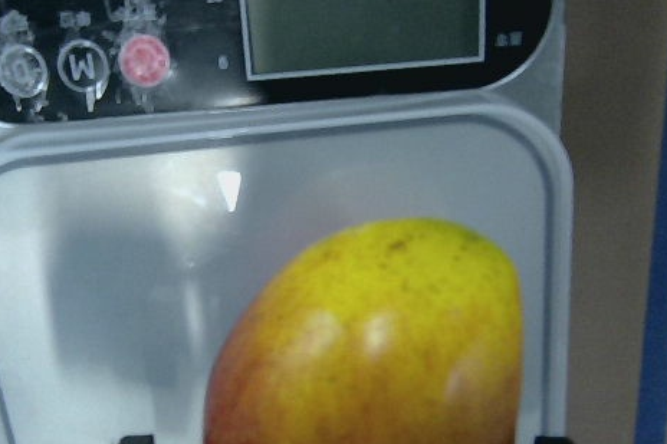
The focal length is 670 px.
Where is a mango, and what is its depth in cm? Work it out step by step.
Location: (373, 400)
Opposite edges: (207, 401), (519, 401)
Size in pixels = 519 − 207 = 312 px
Physical size ≈ 6.3 cm
Depth = focal length × physical size / size in pixels = 670 × 6.3 / 312 = 13.5 cm
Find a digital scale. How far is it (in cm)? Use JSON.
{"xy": [86, 329], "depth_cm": 18.5}
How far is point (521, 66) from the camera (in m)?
0.17
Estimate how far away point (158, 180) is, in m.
0.17
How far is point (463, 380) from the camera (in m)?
0.12
